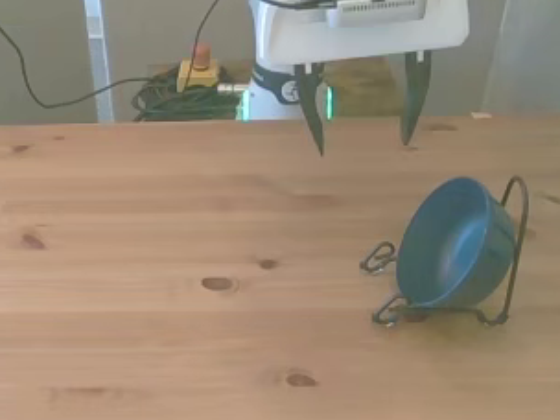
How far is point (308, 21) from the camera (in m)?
0.675
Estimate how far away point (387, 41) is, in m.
0.682
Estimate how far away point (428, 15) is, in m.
0.673
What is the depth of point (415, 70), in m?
0.700
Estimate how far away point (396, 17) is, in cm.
67.4
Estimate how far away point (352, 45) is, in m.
0.683
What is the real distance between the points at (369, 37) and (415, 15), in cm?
4.6
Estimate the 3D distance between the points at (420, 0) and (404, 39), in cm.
3.7
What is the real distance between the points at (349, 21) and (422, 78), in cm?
9.6
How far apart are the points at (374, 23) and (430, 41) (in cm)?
5.6
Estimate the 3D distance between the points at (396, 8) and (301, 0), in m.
0.091
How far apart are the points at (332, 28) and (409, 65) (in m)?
0.087
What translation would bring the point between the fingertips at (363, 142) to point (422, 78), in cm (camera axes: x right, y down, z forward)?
4.8, -6.1, -3.7
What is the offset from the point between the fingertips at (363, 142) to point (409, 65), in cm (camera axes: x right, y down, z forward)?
3.4, -7.3, -4.2
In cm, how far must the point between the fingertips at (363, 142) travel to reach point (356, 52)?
10.1
